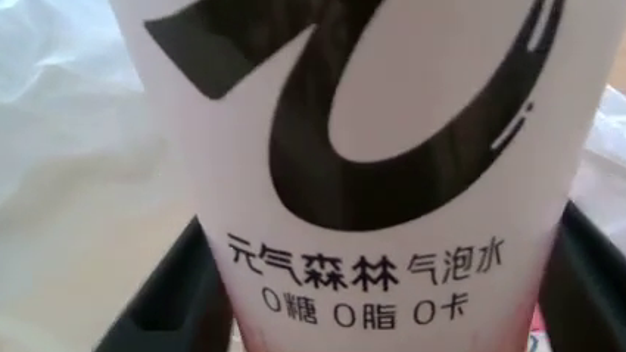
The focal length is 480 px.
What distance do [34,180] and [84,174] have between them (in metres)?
0.015

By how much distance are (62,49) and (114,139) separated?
0.105 feet

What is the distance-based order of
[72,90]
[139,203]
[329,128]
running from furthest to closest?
[139,203] > [72,90] > [329,128]

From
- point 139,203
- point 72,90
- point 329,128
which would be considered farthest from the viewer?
point 139,203

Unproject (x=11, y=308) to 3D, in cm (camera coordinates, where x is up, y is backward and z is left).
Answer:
(-4.0, -14.7, 9.0)

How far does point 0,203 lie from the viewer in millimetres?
141

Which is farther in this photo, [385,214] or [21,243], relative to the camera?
[21,243]

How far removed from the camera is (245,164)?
64 millimetres

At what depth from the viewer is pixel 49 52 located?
134 millimetres

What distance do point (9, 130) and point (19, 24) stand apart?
2.7 centimetres

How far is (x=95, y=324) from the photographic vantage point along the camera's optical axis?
170 millimetres

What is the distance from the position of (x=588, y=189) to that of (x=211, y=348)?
16.9cm

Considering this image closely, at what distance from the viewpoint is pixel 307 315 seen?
74 millimetres

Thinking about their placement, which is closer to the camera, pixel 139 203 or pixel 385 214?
pixel 385 214

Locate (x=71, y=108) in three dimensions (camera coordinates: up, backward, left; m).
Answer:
(0.019, -0.144, 0.069)

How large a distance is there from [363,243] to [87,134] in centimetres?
11.7

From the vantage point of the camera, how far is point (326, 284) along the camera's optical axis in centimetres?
6.9

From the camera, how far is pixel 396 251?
0.064 meters

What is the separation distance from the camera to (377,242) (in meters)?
0.064

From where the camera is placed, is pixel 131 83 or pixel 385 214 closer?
pixel 385 214

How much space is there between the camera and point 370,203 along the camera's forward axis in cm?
6.1

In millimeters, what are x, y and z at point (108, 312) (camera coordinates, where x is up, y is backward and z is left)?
(-50, -175, 73)
